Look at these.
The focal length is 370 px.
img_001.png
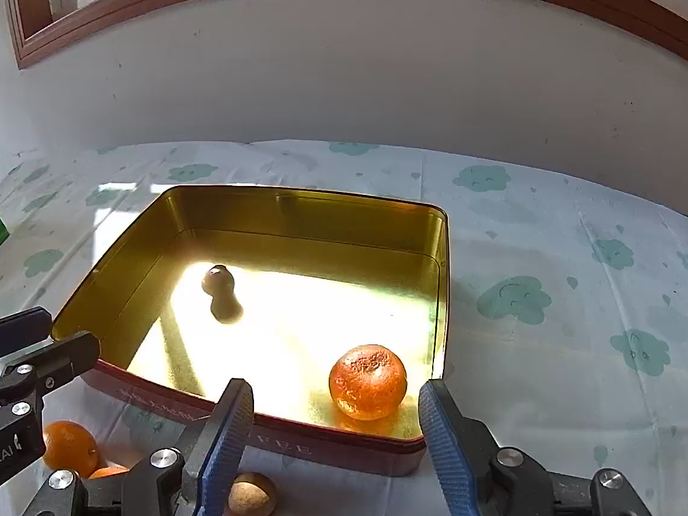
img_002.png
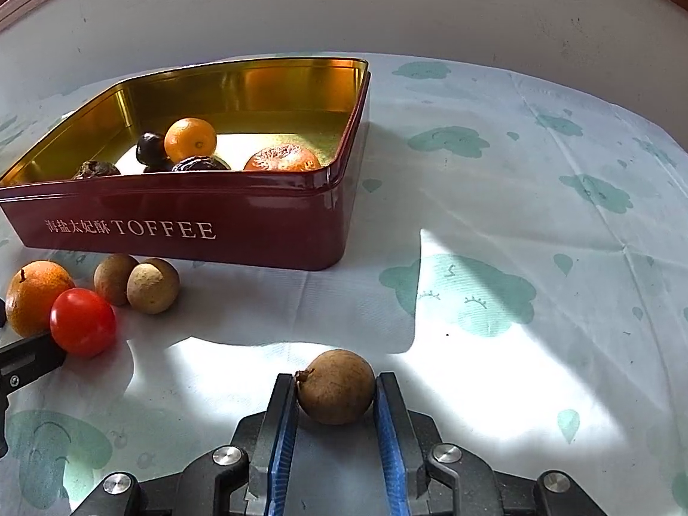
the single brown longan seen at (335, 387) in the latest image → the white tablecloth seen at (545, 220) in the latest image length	6.5 inches.
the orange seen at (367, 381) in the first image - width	1.6 inches.
